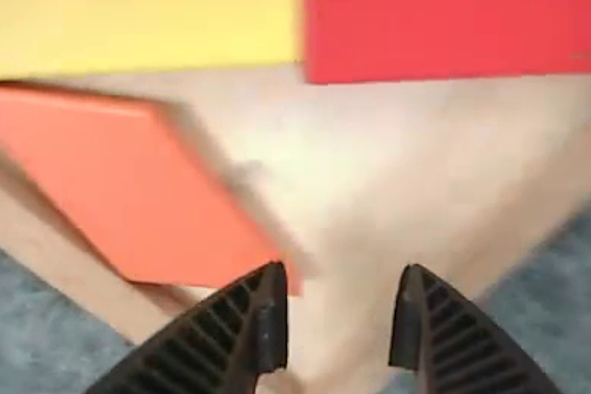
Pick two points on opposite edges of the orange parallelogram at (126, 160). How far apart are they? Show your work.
Actual size ≈ 2.9 cm
Endpoints: (65, 217), (170, 121)
Size in pixels = √((170 − 65)² + (217 − 121)²) = 142 px
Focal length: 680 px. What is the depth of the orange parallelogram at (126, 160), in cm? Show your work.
Distance = focal length × actual size / size in pixels = 680 × 2.9 / 142 = 13.9 cm
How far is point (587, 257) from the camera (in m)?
0.153
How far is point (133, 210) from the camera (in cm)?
13.6
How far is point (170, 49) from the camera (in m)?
0.127
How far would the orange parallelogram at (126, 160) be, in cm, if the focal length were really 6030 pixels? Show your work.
Distance = focal length × actual size / size in pixels = 6030 × 2.9 / 142 = 123.1 cm
